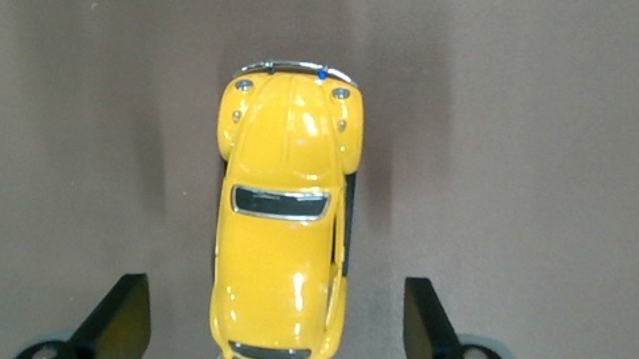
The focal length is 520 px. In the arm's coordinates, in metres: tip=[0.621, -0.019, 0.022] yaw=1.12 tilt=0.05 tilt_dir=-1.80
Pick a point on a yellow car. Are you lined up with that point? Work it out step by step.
Yellow car: at (292, 115)
Where the gripper would land: (281, 294)
Error right in the picture: about 0.005 m
Error up in the picture: about 0.057 m
Picture right, in the arm's axes = (cos(yaw), sin(yaw)) = (cos(1.12), sin(1.12)) = (0.436, 0.900)
Picture up, in the arm's axes = (-sin(yaw), cos(yaw)) = (-0.900, 0.436)
Move = error right * picture right + error up * picture up = 0.005 * (0.436, 0.900) + 0.057 * (-0.900, 0.436) = (-0.049, 0.029) m
New position = tip + move = (0.621, -0.019) + (-0.049, 0.029) = (0.572, 0.010) m
Distance to move = sqrt((-0.049)^2 + 0.029^2) = 0.057 m
Lined up (within 0.02 m)? 0.057 >= 0.02, so no
